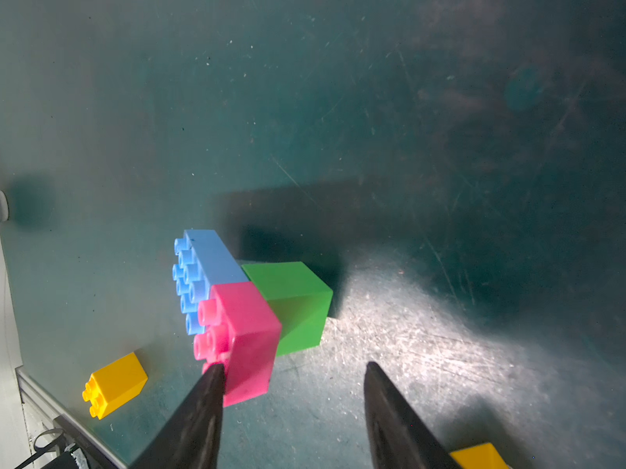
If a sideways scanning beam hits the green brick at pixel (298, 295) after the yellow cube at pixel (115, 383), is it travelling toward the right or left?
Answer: right
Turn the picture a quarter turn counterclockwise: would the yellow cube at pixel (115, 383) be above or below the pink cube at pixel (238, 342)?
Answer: below
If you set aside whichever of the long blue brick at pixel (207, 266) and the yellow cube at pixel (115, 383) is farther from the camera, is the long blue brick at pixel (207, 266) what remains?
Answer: yes
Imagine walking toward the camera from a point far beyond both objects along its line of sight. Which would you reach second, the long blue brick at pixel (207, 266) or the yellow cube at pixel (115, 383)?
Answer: the long blue brick
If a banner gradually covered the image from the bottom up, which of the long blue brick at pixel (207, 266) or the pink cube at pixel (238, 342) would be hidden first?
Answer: the pink cube
